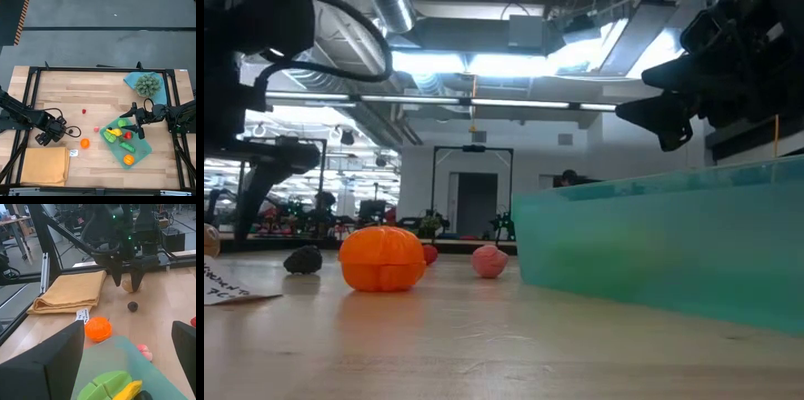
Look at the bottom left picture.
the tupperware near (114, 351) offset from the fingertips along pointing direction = 6.3 inches
